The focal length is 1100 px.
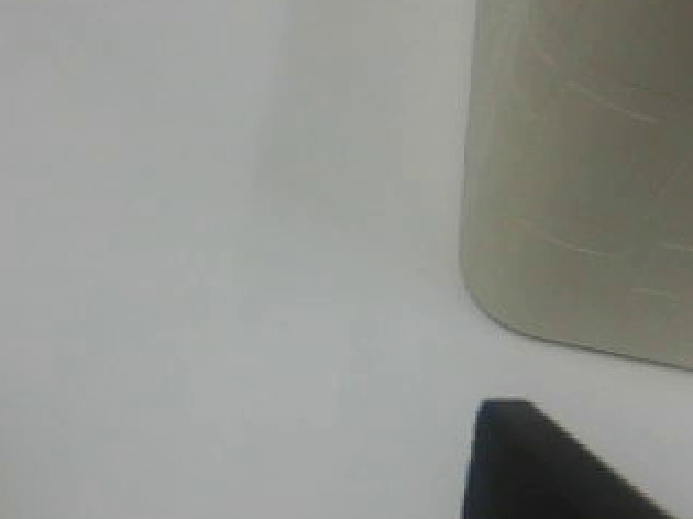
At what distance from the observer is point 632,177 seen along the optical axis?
33.0 centimetres

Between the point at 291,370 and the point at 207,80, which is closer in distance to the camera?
the point at 291,370

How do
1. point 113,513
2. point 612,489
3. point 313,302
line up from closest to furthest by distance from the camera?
point 612,489
point 113,513
point 313,302

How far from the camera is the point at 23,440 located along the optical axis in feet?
1.20

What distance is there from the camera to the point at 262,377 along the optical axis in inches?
15.44

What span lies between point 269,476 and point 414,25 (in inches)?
9.19

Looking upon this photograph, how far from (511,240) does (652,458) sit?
0.297 feet

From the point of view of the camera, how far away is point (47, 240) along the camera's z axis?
0.41 meters

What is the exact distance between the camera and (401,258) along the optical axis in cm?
43.1

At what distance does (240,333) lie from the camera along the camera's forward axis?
401 millimetres

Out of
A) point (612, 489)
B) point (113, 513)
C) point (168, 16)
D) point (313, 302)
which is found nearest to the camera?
point (612, 489)

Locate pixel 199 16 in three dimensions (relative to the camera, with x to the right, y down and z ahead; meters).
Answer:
(-0.067, -0.111, 0.494)

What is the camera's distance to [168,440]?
373 millimetres

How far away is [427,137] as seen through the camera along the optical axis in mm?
469

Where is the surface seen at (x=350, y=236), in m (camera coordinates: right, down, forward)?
(0.002, -0.009, 0.433)

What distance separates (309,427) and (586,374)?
104 mm

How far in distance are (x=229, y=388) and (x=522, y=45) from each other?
15.3 cm

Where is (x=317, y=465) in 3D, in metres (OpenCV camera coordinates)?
(-0.010, 0.069, 0.376)

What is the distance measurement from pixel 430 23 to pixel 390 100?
0.06 m

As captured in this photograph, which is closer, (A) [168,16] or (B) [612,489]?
(B) [612,489]

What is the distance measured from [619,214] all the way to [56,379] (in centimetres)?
19.5

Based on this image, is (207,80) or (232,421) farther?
(207,80)

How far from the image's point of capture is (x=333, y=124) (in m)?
0.47
